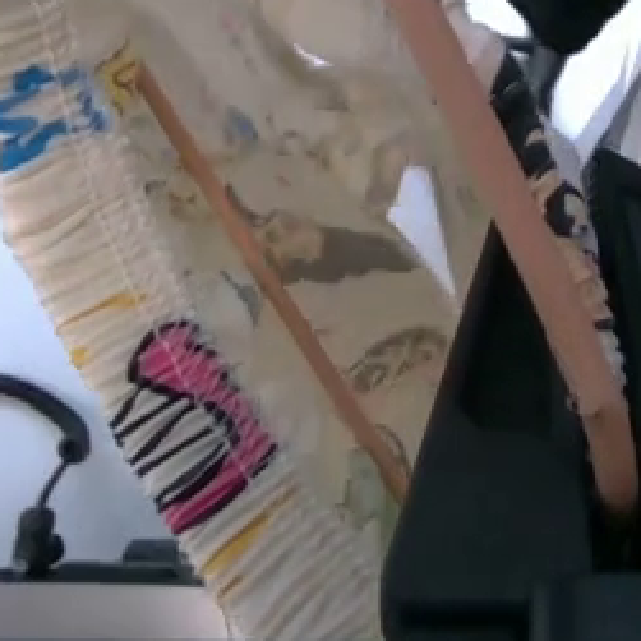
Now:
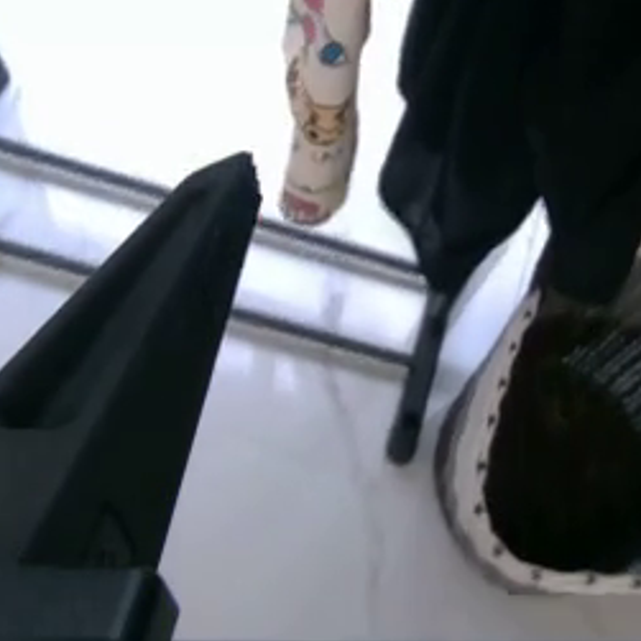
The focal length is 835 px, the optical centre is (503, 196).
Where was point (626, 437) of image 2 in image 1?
out of view
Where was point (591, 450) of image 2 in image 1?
out of view
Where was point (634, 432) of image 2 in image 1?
out of view
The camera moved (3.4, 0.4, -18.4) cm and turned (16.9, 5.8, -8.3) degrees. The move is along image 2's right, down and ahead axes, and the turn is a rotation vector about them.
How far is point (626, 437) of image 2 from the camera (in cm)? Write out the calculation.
Same point in image 1: out of view, so can't triangulate
Depth: about 127.2 cm
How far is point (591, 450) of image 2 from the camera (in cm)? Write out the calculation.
Same point in image 1: out of view, so can't triangulate
Depth: about 125.0 cm
